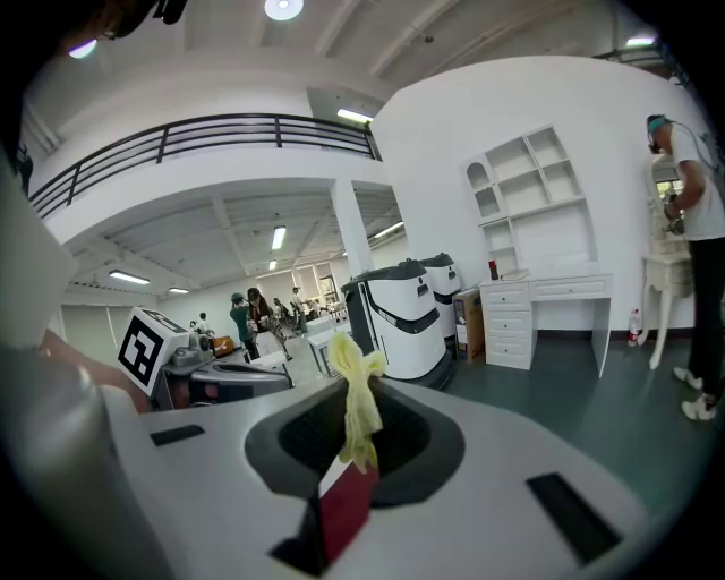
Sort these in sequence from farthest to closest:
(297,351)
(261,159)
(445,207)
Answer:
(297,351)
(445,207)
(261,159)

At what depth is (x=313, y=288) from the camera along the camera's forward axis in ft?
17.246

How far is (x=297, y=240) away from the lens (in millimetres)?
4221

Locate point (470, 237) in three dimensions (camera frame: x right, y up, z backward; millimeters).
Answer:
(1159, 597, -1590)

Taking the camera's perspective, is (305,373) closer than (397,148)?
No

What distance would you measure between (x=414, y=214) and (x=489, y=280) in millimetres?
1347

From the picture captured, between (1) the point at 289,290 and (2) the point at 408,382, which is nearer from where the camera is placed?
(2) the point at 408,382

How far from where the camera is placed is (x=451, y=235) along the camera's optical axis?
1.771 meters

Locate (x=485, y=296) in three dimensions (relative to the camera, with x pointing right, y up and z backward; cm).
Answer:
(100.3, -2.2, -120.9)

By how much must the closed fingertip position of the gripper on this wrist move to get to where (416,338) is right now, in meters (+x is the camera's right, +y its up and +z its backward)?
(0.385, -0.255, -1.022)

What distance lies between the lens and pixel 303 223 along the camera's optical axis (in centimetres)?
336.6

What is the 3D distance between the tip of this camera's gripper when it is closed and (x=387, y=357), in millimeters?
1204

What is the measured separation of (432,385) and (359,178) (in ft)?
8.063

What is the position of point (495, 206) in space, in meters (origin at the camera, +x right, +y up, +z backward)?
(1.263, 0.818, -1.266)

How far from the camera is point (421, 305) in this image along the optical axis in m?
1.184

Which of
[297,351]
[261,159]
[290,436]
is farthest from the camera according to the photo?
[297,351]

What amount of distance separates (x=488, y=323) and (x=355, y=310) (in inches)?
44.57

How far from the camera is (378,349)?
1.271 meters

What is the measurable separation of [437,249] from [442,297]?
0.719m

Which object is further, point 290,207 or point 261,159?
point 290,207

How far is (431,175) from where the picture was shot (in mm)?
1724

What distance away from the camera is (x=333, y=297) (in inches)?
193.62

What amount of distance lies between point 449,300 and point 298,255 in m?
4.304

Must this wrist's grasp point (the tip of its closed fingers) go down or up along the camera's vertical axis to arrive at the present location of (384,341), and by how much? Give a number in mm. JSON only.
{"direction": "down", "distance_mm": 298}

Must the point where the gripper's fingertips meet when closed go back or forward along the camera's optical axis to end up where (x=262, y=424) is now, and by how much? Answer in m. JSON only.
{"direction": "back", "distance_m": 0.055}

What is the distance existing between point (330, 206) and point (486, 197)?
2609 mm

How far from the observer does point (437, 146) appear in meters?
1.515
